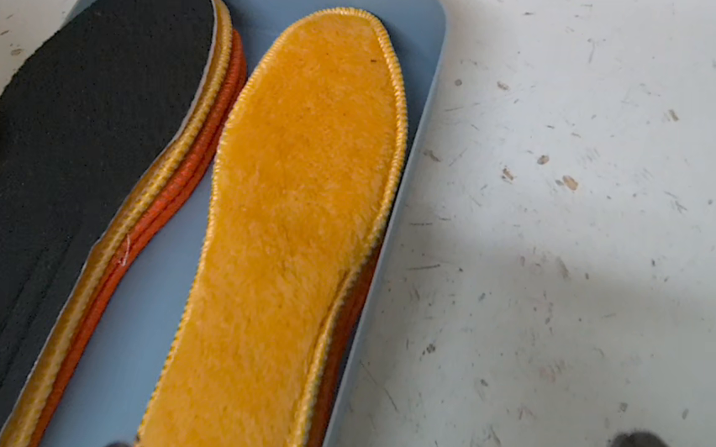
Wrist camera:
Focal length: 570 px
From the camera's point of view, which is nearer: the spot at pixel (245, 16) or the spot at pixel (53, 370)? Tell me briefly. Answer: Going with the spot at pixel (53, 370).
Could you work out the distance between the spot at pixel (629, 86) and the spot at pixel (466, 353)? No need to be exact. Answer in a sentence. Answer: They're about 0.14 m apart.
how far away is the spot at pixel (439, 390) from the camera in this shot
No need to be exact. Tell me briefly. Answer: Depth: 0.22 m.
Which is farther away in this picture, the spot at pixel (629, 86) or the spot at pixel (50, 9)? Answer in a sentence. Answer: The spot at pixel (50, 9) is further.
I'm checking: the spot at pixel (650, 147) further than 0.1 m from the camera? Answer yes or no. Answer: yes
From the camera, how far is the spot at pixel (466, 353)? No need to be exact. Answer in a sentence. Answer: That's 0.22 m.
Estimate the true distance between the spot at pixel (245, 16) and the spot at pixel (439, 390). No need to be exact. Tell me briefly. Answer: roughly 0.20 m
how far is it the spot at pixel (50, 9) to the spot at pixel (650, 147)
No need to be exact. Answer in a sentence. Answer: They're about 0.34 m apart.
